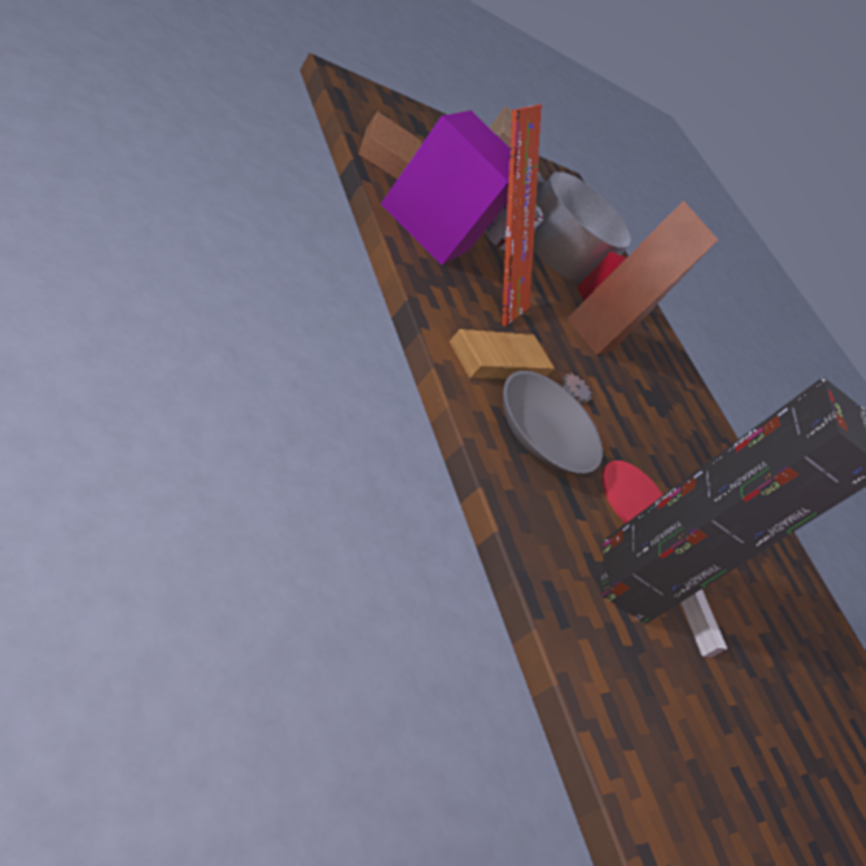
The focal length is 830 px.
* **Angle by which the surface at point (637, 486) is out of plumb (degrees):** 90
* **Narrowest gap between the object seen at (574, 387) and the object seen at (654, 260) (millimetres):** 89
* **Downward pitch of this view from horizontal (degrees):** 37
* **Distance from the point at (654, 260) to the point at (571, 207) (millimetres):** 256
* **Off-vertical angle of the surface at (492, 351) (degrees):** 90
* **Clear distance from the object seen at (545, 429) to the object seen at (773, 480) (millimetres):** 59
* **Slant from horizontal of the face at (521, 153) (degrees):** 52
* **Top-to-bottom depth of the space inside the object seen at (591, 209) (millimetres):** 69
